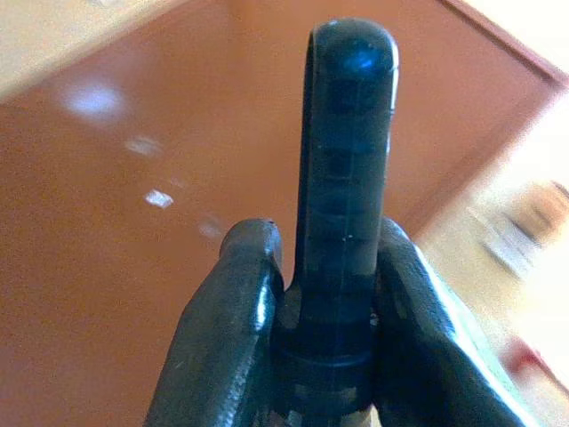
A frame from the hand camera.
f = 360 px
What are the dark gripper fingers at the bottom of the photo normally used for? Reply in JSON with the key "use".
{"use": "grasping and holding objects"}
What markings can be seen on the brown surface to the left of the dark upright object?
Blurry, whitish shiny spots
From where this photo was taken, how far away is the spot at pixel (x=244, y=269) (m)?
approx. 0.066 m
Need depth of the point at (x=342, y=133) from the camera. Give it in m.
approx. 0.058 m
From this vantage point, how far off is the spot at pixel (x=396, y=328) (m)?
approx. 0.061 m
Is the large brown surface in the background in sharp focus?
No, it's blurry.
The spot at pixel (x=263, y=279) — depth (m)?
approx. 0.066 m
